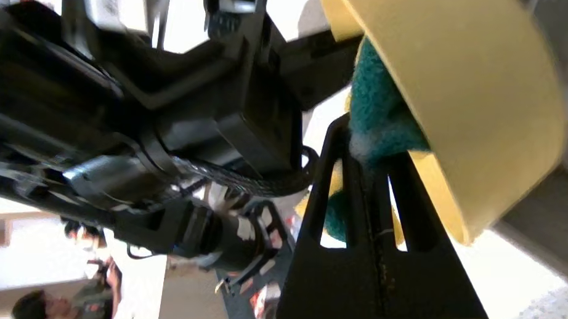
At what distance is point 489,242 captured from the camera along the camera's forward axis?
0.278 meters

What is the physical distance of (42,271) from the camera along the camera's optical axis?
450.4cm

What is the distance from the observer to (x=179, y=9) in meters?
1.089

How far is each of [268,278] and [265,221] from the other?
0.304 ft

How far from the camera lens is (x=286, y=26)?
583 millimetres

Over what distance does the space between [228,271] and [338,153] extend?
21.32 inches

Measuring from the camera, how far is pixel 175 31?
1145 mm

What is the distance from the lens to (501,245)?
0.270 metres

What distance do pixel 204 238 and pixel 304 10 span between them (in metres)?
0.343

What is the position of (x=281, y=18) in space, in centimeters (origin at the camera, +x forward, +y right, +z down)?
(59.9, -0.3, -21.5)

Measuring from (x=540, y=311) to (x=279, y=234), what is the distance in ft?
1.393

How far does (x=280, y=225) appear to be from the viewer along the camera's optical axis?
0.641 m

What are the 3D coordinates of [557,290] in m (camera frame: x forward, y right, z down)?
(0.235, 0.175, 0.084)

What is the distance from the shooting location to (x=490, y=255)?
0.278 m

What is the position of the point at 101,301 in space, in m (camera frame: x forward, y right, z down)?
(2.737, -1.188, 0.931)

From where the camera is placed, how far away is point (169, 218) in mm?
496

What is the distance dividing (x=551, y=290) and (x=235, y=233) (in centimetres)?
43.1
